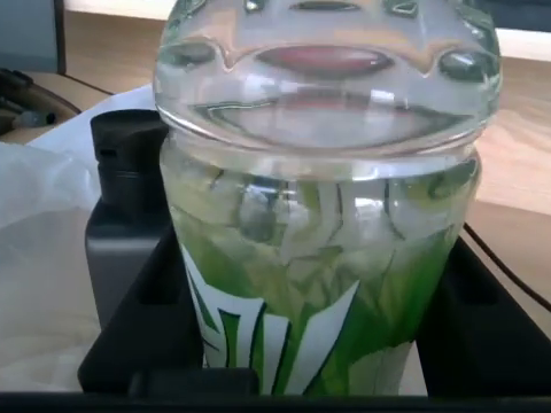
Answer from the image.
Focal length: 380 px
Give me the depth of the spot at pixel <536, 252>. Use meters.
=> 0.336 m.
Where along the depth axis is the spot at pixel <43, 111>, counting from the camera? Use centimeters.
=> Estimated at 54.3 cm.
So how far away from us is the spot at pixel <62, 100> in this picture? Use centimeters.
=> That's 52.4 cm.
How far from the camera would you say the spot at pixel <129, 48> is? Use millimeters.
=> Depth: 455 mm.
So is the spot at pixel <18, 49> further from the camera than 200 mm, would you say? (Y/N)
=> Y
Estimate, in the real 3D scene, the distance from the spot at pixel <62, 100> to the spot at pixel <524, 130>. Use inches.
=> I get 22.1 in.
